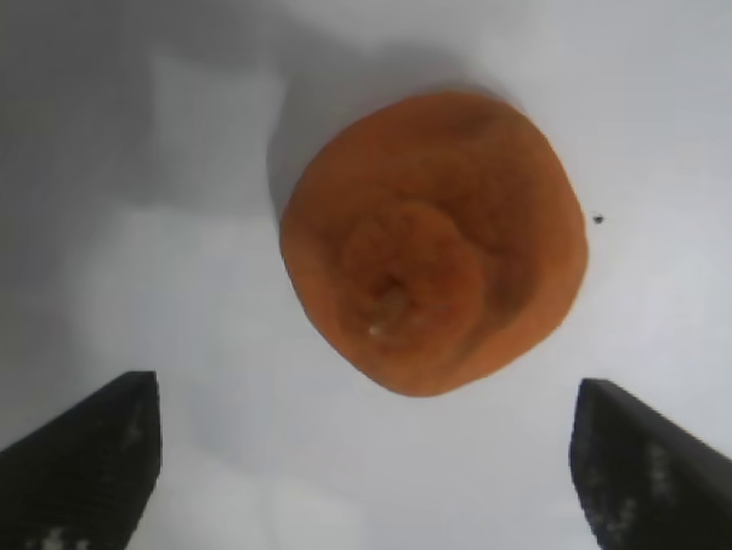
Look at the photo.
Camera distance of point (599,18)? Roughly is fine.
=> 20 cm.
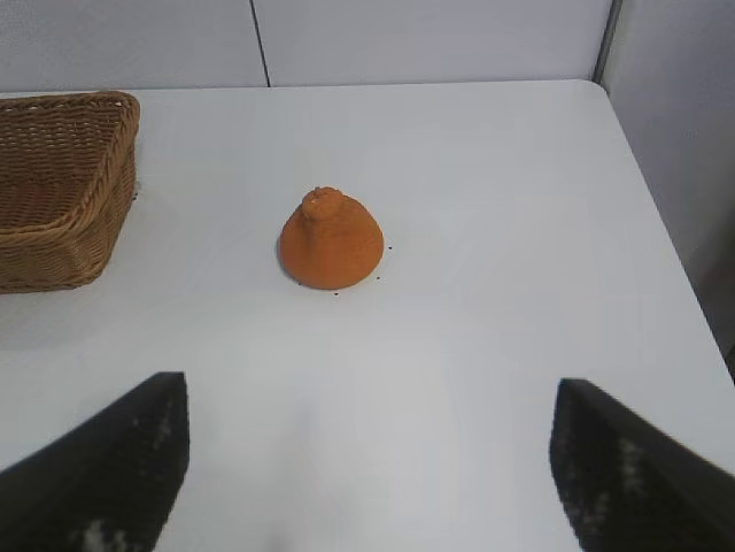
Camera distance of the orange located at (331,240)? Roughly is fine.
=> 54 cm.
